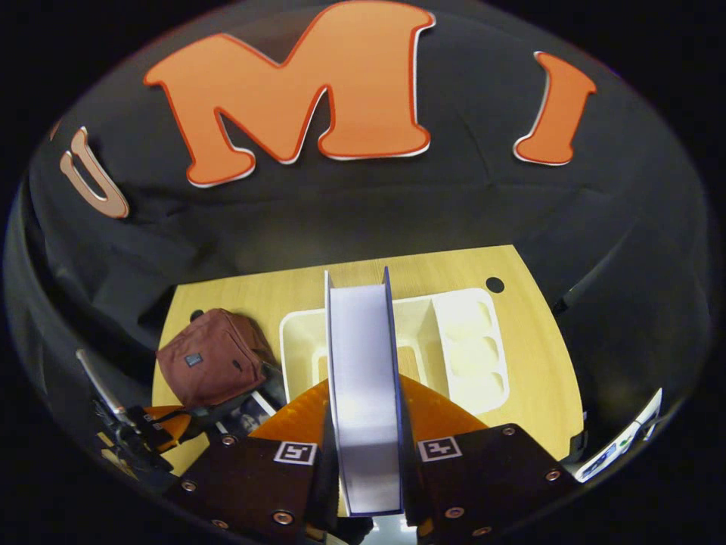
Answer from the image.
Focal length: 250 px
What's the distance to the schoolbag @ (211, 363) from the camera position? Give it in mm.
Around 404 mm
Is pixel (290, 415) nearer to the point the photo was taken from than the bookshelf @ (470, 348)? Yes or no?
Yes
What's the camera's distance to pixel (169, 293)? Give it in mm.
Around 604 mm
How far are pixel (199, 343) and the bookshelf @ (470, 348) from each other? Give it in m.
Around 0.535 m
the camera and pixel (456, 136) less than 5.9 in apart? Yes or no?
No
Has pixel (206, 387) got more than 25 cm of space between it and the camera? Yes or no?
Yes
